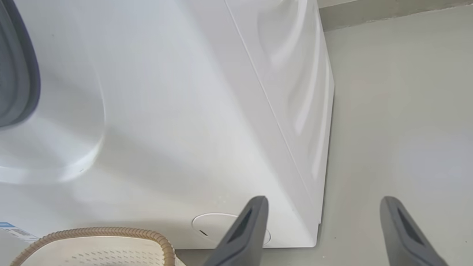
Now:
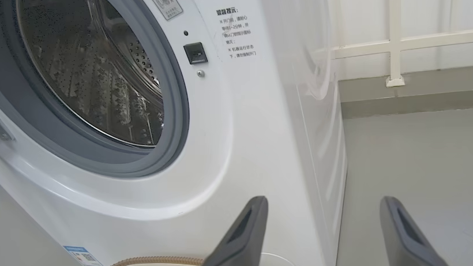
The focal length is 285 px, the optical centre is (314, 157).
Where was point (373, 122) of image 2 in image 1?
[365, 30]
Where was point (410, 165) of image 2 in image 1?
[413, 80]
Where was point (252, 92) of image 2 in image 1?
out of view
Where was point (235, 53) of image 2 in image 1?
out of view
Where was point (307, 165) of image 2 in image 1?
[240, 79]
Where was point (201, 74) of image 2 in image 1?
out of view
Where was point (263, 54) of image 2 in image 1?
out of view
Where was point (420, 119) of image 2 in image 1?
[424, 21]
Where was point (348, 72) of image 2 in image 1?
out of view
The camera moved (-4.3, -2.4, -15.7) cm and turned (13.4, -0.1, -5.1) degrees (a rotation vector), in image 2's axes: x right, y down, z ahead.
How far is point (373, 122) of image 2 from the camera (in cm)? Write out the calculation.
Match in image 1: (365, 30)
Lens distortion: small
Without the rotation = (365, 30) rotated by (-13.4, 0.1, 5.1) degrees = (369, 108)
Shift in y = 108 - 122 = -14 px
Pixels from centre = 108 - 157 = -49 px
Depth = (focal length · move down - pixels from centre · move ahead) / shift = (285 · (-2.4) - (-49) · (-15.7)) / (-14) = (-684 - 769.3) / (-14) = -1453.3 / (-14) = 103.8 cm
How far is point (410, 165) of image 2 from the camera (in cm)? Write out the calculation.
Match in image 1: (413, 80)
Lens distortion: small
Without the rotation = (413, 80) rotated by (-13.4, 0.1, 5.1) degrees = (414, 157)
Shift in y = 157 - 165 = -8 px, too small to triangulate
Depth ≈ 80.0 cm
